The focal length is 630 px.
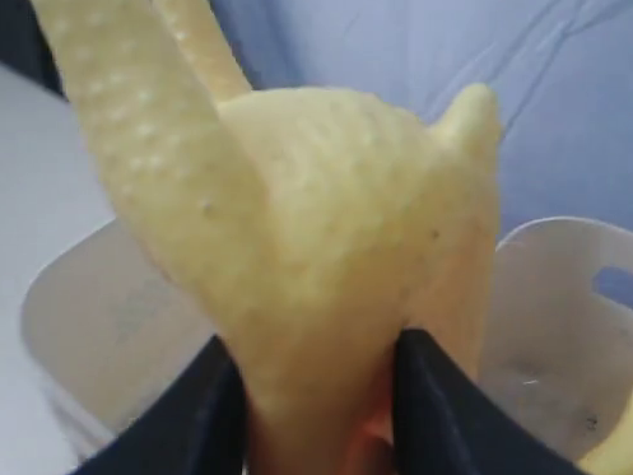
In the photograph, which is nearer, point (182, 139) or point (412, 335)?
point (182, 139)

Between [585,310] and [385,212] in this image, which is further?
[585,310]

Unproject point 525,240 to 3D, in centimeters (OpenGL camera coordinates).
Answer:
(12.2, -0.1, -36.7)

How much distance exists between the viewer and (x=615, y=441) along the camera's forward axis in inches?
12.75

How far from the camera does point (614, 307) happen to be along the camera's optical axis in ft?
1.279

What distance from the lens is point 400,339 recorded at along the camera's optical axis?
0.110 meters

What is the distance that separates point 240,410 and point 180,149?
4.3cm

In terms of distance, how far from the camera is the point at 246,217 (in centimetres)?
9.0

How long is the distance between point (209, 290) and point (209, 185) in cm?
1.5

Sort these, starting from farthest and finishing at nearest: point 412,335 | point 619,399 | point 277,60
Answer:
point 277,60, point 619,399, point 412,335

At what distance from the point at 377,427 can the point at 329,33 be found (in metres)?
0.550

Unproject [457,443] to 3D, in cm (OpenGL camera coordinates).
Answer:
(1.7, -2.5, -7.8)

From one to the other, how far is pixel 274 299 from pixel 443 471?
1.24 inches

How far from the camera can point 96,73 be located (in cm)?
8.7

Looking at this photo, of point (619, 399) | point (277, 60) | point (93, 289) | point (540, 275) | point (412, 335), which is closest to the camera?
point (412, 335)

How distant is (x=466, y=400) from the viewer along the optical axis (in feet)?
0.294

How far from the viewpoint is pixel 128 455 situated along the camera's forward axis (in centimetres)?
7.7

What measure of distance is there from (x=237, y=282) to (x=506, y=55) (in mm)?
459

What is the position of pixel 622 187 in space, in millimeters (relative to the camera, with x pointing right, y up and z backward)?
(241, 39, -496)

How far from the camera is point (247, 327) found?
9.1cm

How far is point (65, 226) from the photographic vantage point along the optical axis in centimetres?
57.0

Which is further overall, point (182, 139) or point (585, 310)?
point (585, 310)

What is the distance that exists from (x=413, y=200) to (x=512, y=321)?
34.2cm
